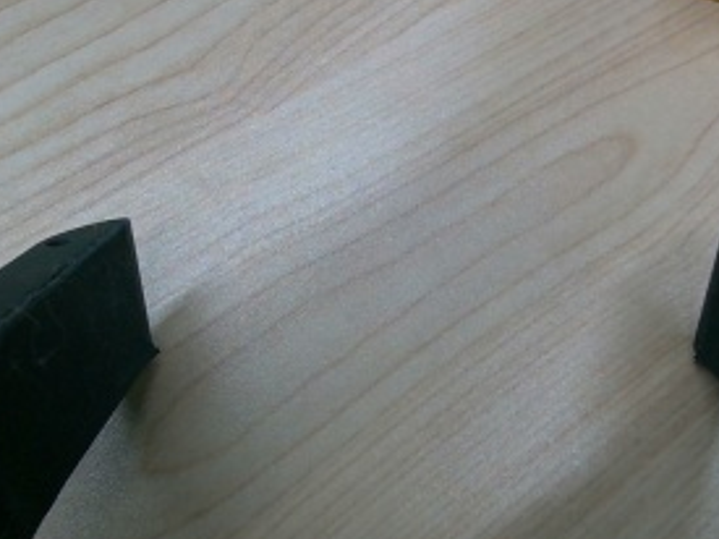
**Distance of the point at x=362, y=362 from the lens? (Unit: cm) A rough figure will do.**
About 9 centimeters

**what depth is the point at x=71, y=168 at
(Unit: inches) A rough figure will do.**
About 4 inches

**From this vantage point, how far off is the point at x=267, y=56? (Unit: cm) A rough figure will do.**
About 12 centimeters

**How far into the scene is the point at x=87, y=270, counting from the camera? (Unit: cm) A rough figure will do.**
About 7 centimeters

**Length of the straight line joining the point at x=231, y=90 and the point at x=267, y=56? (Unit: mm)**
About 11 millimeters

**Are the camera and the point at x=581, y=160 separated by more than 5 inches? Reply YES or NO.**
NO

